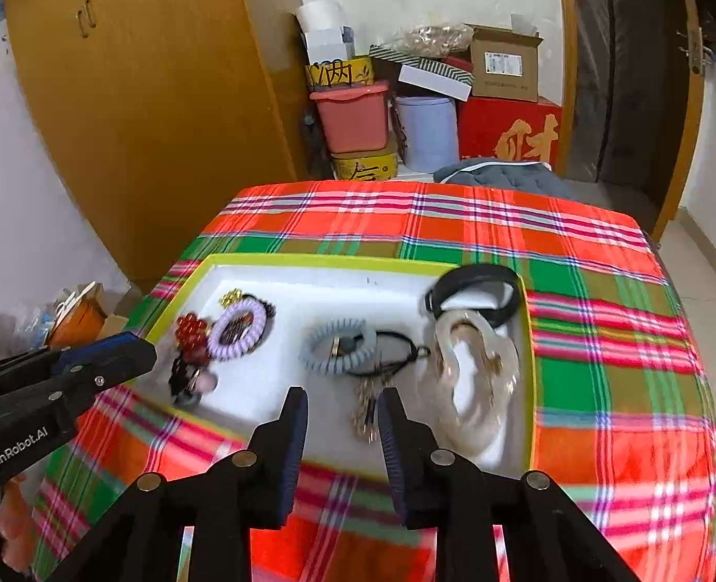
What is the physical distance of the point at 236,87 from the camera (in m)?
0.56

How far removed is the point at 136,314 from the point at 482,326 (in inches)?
13.31

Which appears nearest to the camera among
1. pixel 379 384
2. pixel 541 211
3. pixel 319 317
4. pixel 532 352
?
pixel 532 352

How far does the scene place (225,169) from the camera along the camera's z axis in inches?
28.31

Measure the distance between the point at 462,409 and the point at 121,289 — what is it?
4.306ft

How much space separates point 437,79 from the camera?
0.76 m

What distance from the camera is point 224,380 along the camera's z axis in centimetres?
21.9

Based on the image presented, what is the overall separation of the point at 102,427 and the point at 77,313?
696 mm

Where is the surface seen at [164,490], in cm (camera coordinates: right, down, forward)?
(-4.8, 4.9, 5.8)

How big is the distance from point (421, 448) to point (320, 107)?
0.94 m

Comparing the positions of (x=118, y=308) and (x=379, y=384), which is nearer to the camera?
(x=379, y=384)

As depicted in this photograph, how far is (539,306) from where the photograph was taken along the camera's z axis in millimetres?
233

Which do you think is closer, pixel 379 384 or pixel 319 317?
pixel 379 384

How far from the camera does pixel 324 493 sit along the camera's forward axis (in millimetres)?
157

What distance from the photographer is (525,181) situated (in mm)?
766

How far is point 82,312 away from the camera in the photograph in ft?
2.10

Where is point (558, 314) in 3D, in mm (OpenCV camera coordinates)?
(165, 16, 224)
